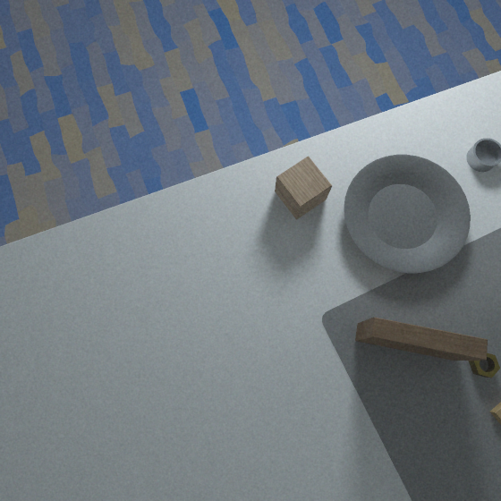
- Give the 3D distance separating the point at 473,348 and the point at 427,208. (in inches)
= 7.4
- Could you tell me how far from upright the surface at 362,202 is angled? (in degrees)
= 63
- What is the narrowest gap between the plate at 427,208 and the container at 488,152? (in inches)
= 1.6
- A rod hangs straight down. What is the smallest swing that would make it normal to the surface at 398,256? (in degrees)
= 27
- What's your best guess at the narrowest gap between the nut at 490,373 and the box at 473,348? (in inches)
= 0.7
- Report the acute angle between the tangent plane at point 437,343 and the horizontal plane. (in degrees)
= 0
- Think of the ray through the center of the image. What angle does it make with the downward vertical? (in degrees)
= 14
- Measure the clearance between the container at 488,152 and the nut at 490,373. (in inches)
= 9.0
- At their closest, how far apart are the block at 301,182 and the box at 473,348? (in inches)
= 5.7
